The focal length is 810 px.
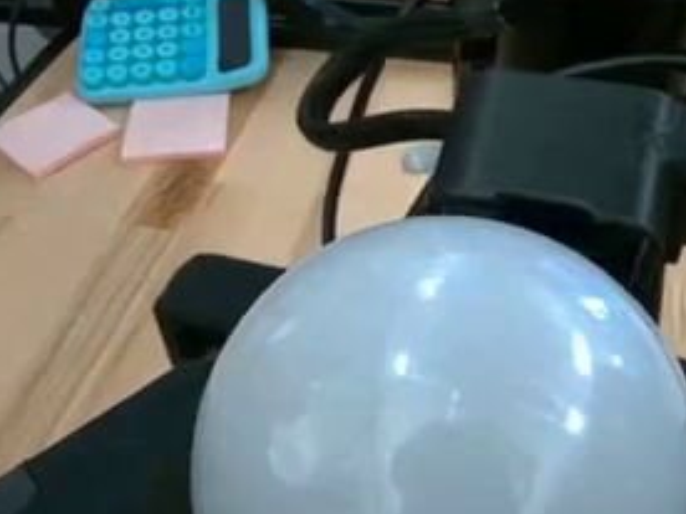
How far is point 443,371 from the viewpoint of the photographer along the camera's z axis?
2.97 inches

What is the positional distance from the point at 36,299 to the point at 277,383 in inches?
18.77

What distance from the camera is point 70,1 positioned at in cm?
75.7

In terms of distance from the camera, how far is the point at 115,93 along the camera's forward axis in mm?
668

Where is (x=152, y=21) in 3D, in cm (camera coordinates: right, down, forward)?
(-16.2, -20.2, 69.9)

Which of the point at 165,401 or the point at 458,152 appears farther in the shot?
the point at 458,152

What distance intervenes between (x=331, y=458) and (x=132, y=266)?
48.1 cm

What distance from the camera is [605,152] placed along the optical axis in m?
0.159

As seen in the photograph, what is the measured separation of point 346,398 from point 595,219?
9.5 centimetres

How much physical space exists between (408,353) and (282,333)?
14 millimetres

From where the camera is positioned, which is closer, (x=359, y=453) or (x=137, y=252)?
(x=359, y=453)

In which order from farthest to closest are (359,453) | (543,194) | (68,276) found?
(68,276) → (543,194) → (359,453)

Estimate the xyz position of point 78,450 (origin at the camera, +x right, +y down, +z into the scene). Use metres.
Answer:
(-0.026, 0.019, 0.080)

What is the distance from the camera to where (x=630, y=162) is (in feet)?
0.514

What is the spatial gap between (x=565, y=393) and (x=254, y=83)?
62.7cm

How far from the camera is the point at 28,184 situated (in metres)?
0.606

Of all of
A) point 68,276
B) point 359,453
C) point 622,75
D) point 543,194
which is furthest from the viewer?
point 68,276

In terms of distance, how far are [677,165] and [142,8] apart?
632 millimetres

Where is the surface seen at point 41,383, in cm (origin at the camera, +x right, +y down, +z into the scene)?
(-17.2, 7.3, 47.0)

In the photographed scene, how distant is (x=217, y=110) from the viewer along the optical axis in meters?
0.655

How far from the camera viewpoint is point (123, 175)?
2.001 ft

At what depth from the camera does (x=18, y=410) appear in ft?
1.496
